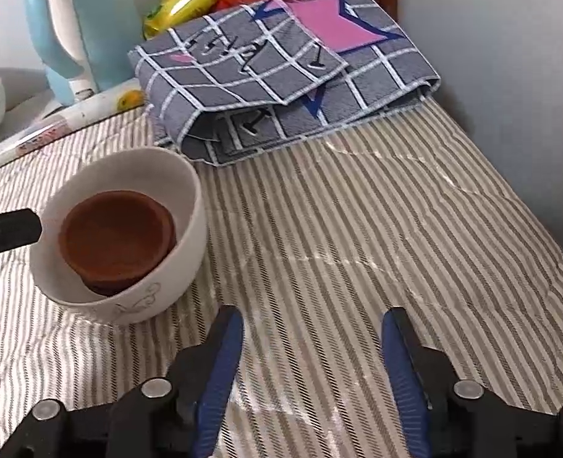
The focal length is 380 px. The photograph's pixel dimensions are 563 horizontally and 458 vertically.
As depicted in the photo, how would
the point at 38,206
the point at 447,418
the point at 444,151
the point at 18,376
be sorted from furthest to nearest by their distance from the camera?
the point at 38,206
the point at 444,151
the point at 18,376
the point at 447,418

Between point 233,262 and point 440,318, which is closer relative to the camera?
point 440,318

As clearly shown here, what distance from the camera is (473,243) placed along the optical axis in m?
0.235

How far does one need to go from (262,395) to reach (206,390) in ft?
0.414

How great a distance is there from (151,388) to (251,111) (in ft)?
0.932

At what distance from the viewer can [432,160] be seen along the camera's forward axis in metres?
0.289

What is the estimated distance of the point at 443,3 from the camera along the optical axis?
409mm

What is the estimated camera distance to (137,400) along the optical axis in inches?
2.89

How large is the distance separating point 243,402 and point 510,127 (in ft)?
1.336

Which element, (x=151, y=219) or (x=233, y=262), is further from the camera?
(x=233, y=262)

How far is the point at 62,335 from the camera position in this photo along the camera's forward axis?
228 millimetres

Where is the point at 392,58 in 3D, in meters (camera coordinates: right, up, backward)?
(0.100, 0.157, -0.315)

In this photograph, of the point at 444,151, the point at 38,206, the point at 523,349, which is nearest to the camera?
the point at 523,349

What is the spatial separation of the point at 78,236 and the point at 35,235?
0.040 meters

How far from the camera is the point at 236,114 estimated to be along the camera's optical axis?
1.055ft

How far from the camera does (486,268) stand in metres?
0.221

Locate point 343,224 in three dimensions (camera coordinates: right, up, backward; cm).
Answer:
(4.2, 0.3, -25.9)

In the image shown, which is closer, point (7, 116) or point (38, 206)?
point (38, 206)

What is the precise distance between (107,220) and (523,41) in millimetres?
415

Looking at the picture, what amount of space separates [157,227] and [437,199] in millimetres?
196

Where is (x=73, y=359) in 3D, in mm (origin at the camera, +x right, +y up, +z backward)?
(-142, -88, -219)

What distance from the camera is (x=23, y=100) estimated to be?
1.645 feet

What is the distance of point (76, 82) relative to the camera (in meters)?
0.375
